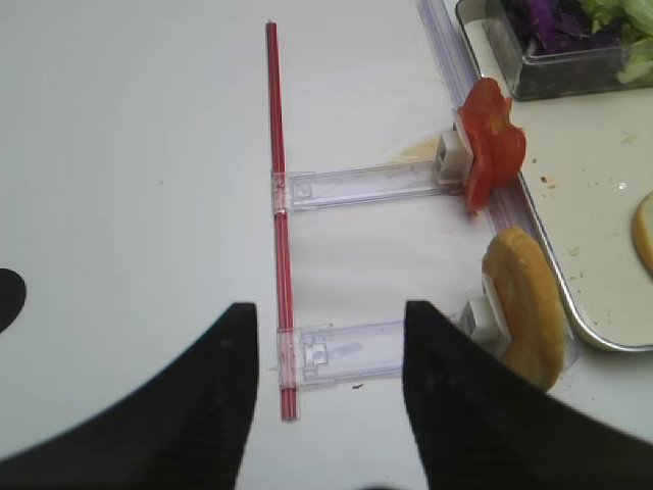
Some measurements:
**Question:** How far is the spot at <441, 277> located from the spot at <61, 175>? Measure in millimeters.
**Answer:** 329

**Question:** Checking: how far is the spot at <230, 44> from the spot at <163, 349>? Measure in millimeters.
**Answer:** 320

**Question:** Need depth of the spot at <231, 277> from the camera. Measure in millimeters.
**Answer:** 369

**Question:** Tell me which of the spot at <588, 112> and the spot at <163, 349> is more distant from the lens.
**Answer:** spot at <588, 112>

